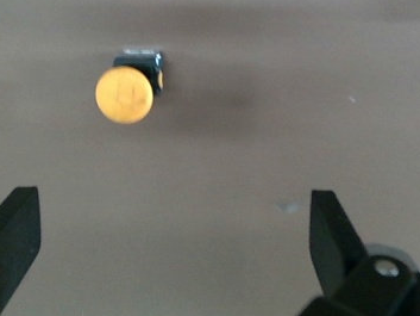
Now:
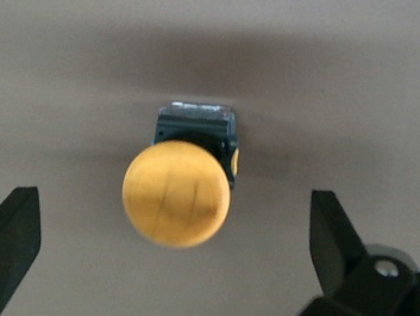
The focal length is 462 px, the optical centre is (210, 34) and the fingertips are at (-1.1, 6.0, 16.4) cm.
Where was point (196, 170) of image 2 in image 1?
[132, 80]
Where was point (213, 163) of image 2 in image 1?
[142, 77]
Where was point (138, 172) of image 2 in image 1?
[102, 84]
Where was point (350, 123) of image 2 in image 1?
[234, 54]
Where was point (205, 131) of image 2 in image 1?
[141, 63]
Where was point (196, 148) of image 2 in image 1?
[133, 69]
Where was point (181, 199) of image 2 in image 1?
[126, 96]
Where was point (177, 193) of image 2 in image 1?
[124, 93]
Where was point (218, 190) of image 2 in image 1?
[145, 90]
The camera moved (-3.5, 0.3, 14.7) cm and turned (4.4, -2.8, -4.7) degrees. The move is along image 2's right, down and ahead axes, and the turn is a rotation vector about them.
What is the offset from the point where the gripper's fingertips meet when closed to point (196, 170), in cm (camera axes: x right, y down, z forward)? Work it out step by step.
In image 1: (132, 80)
Lens distortion: small
Corrected for the turn = (132, 80) rotated by (-4.4, 2.8, 4.7) degrees = (149, 110)
Parallax in y = 110 - 170 = -60 px
Pixels from centre = 110 - 34 = 76 px
Depth = (focal length * move down - pixels from centre * move ahead) / parallax = (462 * 0.3 - 76 * 14.7) / (-60) = (138.6 - 1117.2) / (-60) = -978.6 / (-60) = 16.3 cm
Right of the camera = (x - centre x) * depth / focal length = (196 - 210) * 16.3 / 462 = -0.5 cm
Down from the camera = (y - centre y) * depth / focal length = (170 - 34) * 16.3 / 462 = 4.8 cm
Offset = (right, down, depth) - fingertips = (-0.5, 4.8, 16.3) - (-1.1, 6.0, 16.4) = (0.6, -1.2, -0.1) cm
Would the fingertips close on that exact spot? maybe
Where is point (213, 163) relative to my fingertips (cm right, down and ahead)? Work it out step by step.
In image 1: (142, 77)
Lens distortion: small
Corrected for the turn = (142, 77) rotated by (-4.4, 2.8, 4.7) degrees = (160, 108)
Parallax in y = 108 - 163 = -55 px
Pixels from centre = 108 - 34 = 74 px
Depth = (focal length * move down - pixels from centre * move ahead) / parallax = (462 * 0.3 - 74 * 14.7) / (-55) = (138.6 - 1087.8) / (-55) = -949.2 / (-55) = 17.3 cm
Right of the camera = (x - centre x) * depth / focal length = (213 - 210) * 17.3 / 462 = 0.1 cm
Down from the camera = (y - centre y) * depth / focal length = (163 - 34) * 17.3 / 462 = 4.8 cm
Offset = (right, down, depth) - fingertips = (0.1, 4.8, 17.3) - (-1.1, 6.0, 16.4) = (1.2, -1.2, 0.9) cm
Would the fingertips close on that exact spot? maybe
